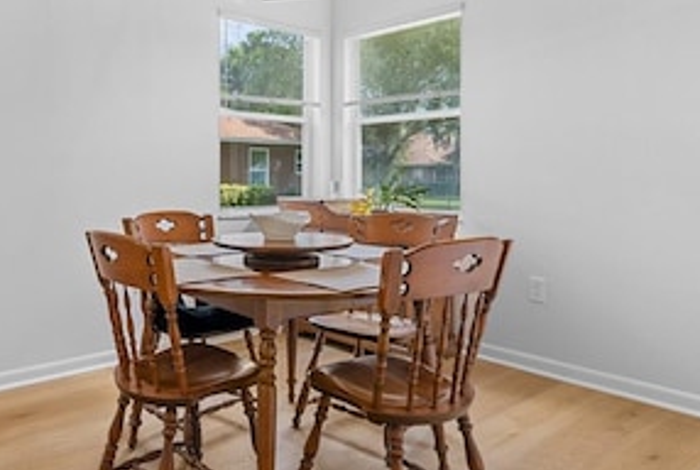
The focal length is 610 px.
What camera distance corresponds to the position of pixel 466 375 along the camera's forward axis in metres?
1.82

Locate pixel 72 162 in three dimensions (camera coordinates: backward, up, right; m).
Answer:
(-2.96, 0.38, -1.45)

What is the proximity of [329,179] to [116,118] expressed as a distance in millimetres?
1842

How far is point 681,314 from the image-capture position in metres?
3.12

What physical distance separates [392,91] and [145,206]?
1917mm

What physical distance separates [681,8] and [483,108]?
1.07 meters

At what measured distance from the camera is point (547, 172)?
3.50m

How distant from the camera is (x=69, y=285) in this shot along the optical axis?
9.84 ft

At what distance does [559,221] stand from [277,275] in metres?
2.13

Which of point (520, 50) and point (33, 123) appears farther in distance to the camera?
point (520, 50)

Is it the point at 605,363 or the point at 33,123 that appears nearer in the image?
the point at 33,123

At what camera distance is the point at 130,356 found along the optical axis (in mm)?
1816

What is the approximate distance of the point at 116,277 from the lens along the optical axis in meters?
1.62

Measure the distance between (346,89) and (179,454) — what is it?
3.09 m

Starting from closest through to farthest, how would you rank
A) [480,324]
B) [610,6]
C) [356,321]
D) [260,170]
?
1. [480,324]
2. [356,321]
3. [610,6]
4. [260,170]

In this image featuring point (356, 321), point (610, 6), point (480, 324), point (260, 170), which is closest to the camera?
point (480, 324)

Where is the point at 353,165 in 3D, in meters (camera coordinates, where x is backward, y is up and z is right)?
(-4.54, 0.53, -0.02)

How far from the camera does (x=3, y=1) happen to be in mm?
2621

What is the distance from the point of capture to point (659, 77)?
10.1ft

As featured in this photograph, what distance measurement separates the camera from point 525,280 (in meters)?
3.62

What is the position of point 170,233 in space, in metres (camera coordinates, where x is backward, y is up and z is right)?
(-2.67, 0.01, -0.83)

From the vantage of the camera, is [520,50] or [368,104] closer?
[520,50]

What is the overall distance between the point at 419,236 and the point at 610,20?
1517 mm
